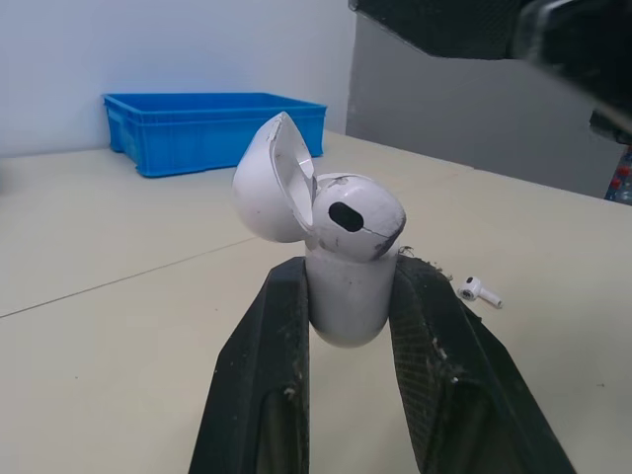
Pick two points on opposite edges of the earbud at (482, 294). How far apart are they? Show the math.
Physical span ≈ 3.0 cm
Endpoints: (462, 284), (502, 304)
Span in the image = √((502 - 462)² + (304 - 284)²) = 45 px
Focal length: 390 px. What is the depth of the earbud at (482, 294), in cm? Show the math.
Distance from the camera = focal length × physical span / span in the image = 390 × 3.0 / 45 = 26.0 cm
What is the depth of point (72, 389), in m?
0.188
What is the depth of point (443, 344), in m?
0.063
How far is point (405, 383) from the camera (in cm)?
7.5
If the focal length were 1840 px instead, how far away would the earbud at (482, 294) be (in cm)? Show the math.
Distance from the camera = focal length × physical span / span in the image = 1840 × 3.0 / 45 = 122.7 cm
